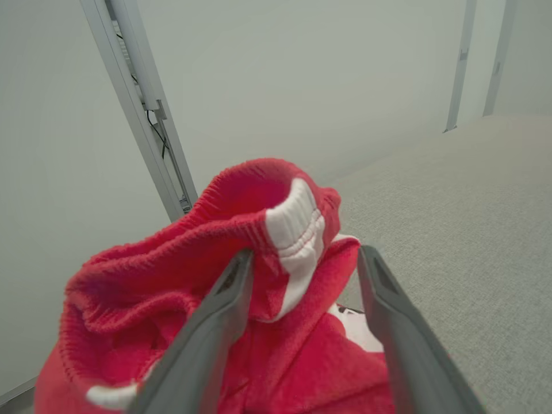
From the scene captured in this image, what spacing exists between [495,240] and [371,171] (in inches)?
8.89

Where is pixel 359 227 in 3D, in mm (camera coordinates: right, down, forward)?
(95, 24, 314)

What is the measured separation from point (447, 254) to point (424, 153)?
0.280 m

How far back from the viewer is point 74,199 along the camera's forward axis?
1.663ft

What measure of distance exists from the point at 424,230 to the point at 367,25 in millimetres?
622

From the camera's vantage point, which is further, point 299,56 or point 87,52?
point 299,56

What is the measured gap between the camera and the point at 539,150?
1.329ft

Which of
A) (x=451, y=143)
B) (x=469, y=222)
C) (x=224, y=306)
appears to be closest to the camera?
(x=224, y=306)

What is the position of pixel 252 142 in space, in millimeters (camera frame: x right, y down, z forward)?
(-52, -143, 658)

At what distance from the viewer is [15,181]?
1.495 feet

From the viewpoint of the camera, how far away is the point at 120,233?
56.6 centimetres

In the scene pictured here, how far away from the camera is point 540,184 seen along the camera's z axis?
1.053 ft

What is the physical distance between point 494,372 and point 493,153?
15.26 inches

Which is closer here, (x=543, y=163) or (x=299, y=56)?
(x=543, y=163)

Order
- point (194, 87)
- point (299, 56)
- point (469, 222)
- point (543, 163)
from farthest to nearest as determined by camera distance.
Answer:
point (299, 56) → point (194, 87) → point (543, 163) → point (469, 222)

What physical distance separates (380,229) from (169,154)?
0.435 metres

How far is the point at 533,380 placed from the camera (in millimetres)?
145

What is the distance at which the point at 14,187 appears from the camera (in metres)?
0.457

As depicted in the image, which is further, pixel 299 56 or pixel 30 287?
pixel 299 56

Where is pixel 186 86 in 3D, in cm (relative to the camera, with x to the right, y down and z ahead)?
(-16.0, -21.7, 54.7)

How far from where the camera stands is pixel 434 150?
474 mm

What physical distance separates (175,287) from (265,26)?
604 mm

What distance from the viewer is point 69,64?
17.70 inches
